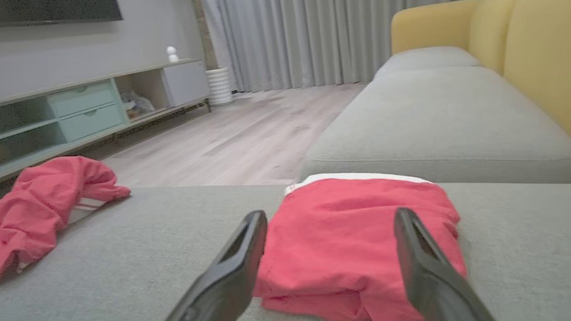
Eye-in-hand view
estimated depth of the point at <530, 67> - 93.0 cm
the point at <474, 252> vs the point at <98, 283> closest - the point at <474, 252>
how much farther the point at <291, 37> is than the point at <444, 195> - 354.7 cm
